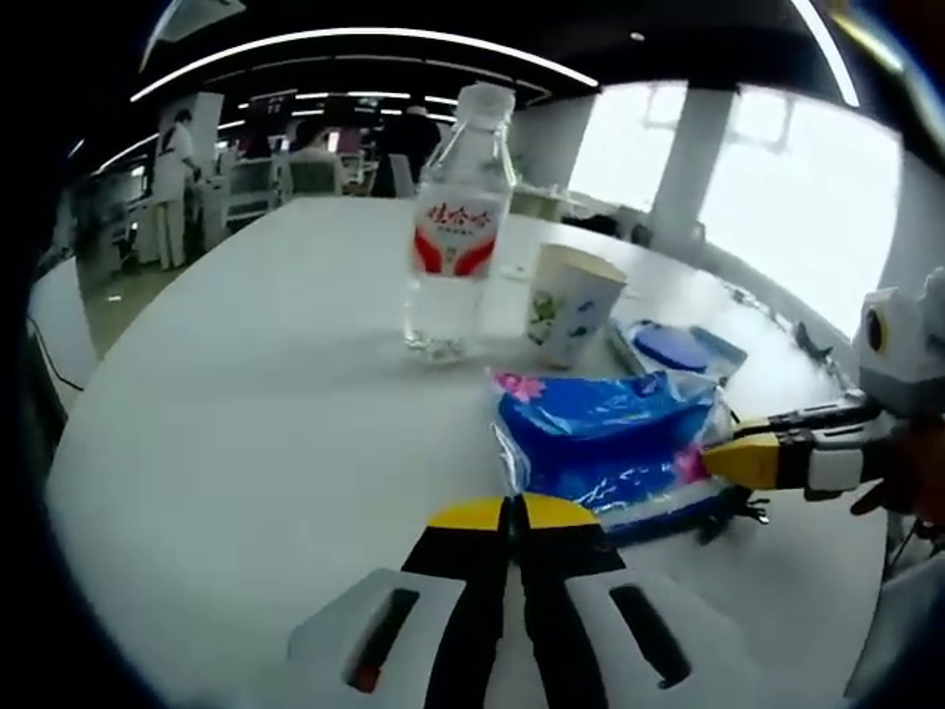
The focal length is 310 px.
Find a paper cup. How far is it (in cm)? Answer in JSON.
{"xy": [576, 287], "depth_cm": 19.8}
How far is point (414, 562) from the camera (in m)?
0.07
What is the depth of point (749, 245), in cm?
182.0
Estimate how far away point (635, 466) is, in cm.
14.4
